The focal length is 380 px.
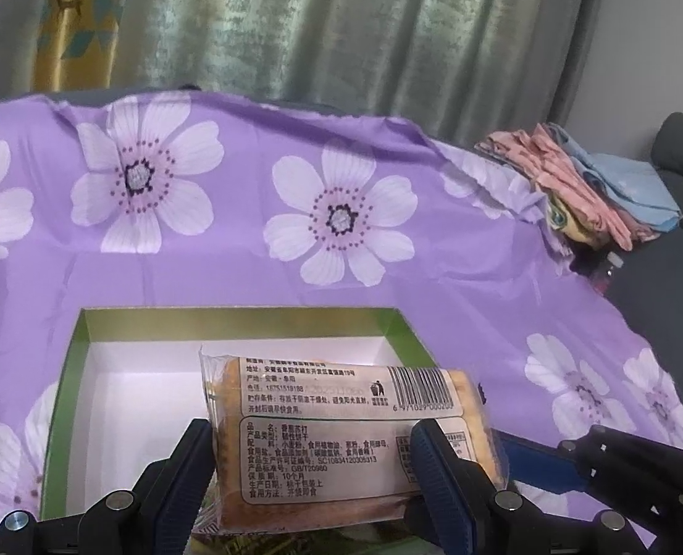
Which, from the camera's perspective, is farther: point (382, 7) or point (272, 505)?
point (382, 7)

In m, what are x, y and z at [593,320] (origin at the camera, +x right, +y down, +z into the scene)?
(0.514, 0.070, 0.647)

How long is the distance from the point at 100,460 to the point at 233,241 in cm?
35.4

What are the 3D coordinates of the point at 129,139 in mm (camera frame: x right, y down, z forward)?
(-273, -192, 425)

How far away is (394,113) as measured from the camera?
41.46 inches

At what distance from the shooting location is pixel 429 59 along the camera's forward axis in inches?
38.44

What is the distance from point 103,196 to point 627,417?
793mm

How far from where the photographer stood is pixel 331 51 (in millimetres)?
887

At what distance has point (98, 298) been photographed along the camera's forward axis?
341 mm

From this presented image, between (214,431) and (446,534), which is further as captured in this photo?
(214,431)

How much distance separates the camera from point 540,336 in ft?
1.715

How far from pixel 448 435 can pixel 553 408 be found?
34.4cm

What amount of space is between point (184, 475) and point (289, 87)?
968mm

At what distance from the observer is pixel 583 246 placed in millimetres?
718

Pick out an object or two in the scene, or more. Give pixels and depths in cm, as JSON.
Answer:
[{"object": "green box", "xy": [73, 349], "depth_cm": 20.5}, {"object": "purple flowered cloth", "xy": [135, 275], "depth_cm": 39.3}]

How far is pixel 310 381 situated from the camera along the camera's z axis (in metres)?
0.121

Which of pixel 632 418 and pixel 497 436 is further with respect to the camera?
pixel 632 418

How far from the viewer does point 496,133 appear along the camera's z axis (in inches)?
31.57
